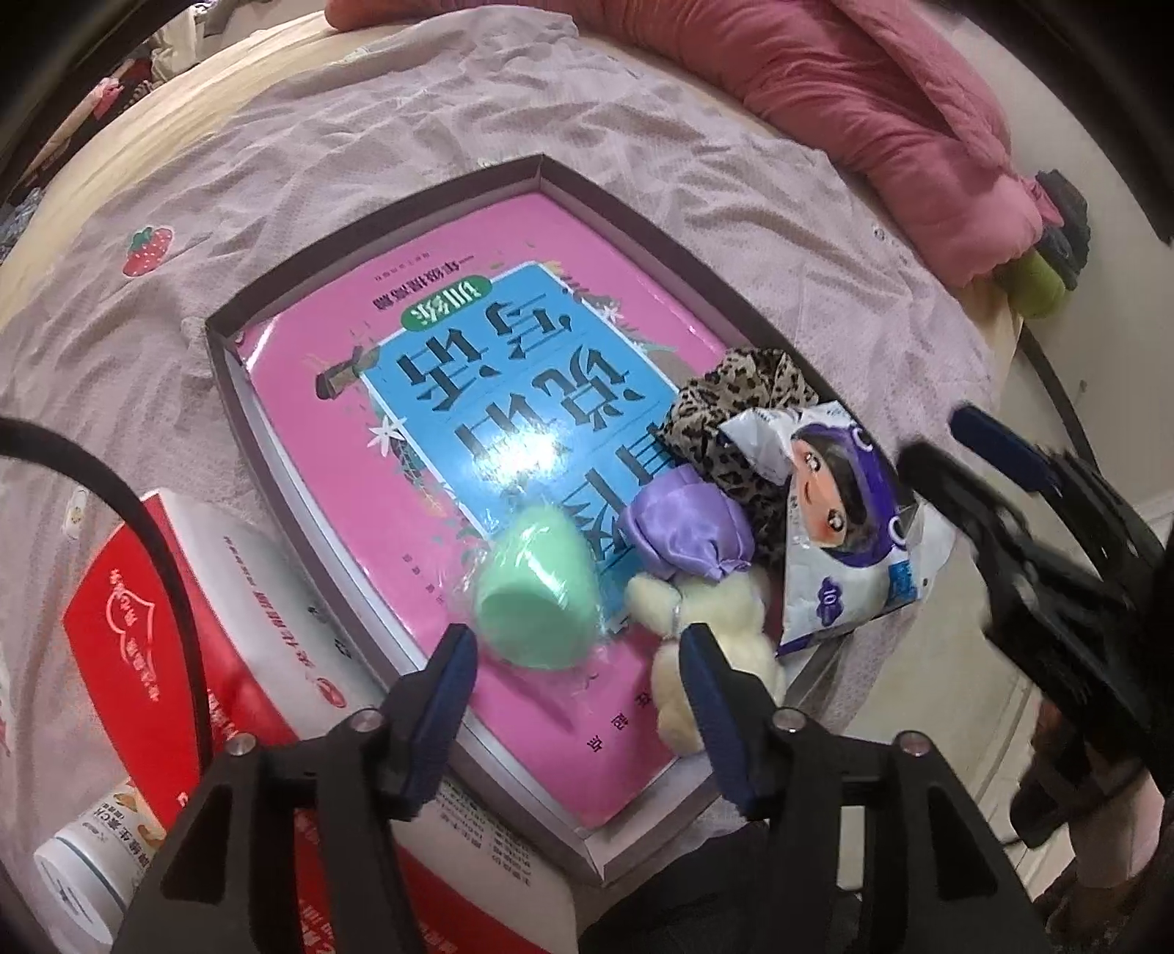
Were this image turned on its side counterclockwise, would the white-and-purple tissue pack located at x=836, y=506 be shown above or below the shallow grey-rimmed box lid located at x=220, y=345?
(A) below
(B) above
B
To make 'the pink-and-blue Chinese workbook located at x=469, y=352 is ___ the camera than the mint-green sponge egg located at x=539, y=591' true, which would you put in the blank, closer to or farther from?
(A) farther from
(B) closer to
A
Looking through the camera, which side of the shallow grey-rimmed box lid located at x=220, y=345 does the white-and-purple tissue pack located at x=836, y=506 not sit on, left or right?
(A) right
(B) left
B
